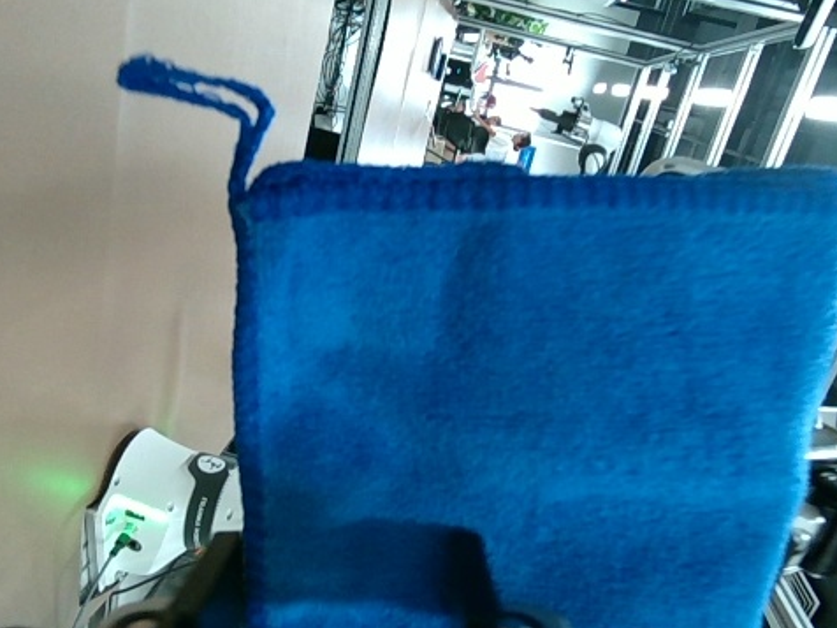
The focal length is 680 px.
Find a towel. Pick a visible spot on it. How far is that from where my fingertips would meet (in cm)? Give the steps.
Where the fingertips would meet: pixel (346, 594), depth: about 16.4 cm
Towel: pixel (565, 368), depth: about 14.0 cm
Ahead = object depth - fingertip depth = 14.0 - 16.4 = -2.4 cm
Right of the fingertips: about 4.7 cm
Down from the fingertips: about -5.6 cm
Distance = sqrt(ahead^2 + right^2 + down^2) = sqrt((-2.4)^2 + 4.7^2 + (-5.6)^2) = 7.7 cm
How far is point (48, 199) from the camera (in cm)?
61.5
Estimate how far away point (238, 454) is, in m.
0.137
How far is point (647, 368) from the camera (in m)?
0.141
